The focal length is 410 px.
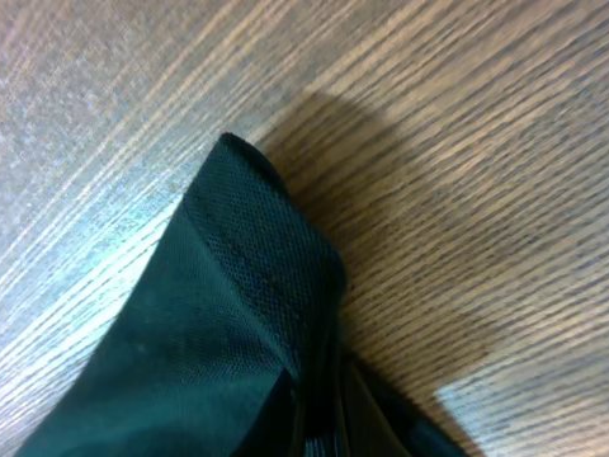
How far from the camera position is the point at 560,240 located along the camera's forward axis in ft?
0.285

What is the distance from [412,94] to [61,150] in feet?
0.365

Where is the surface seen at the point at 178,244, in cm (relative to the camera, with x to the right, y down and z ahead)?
(-3.5, 0.4, 11.9)

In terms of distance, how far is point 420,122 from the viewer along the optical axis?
0.092m

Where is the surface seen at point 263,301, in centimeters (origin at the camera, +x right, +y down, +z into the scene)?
(-1.0, 1.7, 9.9)

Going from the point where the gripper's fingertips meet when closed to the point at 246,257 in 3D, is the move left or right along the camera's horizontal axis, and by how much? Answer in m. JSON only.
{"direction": "left", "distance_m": 0.019}

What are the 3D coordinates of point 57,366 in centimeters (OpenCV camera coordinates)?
(-9.7, 5.4, 16.7)

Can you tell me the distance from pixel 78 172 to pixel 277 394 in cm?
10.3

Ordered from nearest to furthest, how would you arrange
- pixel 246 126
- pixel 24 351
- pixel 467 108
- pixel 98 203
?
pixel 467 108, pixel 246 126, pixel 98 203, pixel 24 351

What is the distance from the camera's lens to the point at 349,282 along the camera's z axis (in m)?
0.108

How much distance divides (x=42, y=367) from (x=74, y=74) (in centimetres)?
11.7

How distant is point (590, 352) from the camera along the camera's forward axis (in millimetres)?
90

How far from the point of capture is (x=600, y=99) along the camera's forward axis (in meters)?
0.078

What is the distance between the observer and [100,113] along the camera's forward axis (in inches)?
4.94

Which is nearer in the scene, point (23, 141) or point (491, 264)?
point (491, 264)

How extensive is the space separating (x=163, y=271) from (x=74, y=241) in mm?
42

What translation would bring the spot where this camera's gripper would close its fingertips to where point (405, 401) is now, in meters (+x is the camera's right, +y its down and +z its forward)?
(0.023, 0.013, 0.016)

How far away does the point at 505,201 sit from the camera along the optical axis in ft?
0.293

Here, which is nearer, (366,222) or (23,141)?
(366,222)

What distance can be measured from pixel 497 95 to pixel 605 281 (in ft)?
0.153

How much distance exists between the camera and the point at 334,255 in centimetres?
9.8

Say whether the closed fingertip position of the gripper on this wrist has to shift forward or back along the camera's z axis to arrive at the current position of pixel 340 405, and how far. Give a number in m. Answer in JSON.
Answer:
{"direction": "back", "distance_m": 0.026}

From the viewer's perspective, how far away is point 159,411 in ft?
0.474

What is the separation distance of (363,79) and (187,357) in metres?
0.097

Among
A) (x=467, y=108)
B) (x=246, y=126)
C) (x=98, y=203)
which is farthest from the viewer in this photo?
(x=98, y=203)

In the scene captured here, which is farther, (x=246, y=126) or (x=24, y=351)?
(x=24, y=351)

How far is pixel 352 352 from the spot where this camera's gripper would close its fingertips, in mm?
21
